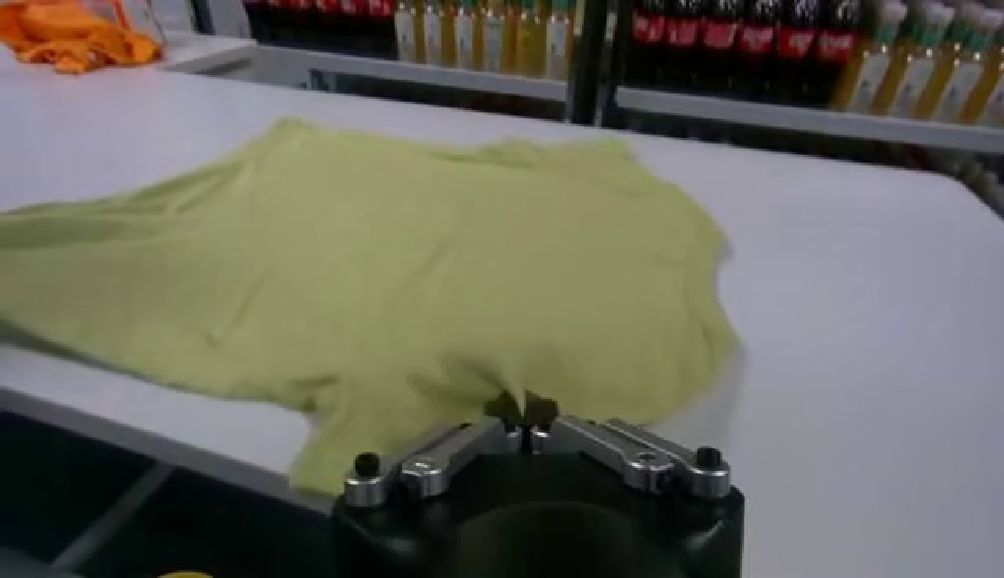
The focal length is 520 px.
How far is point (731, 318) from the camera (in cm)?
38.5
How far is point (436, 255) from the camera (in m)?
0.42
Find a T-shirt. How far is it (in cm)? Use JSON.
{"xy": [394, 267], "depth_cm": 40.8}
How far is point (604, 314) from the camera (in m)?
0.37
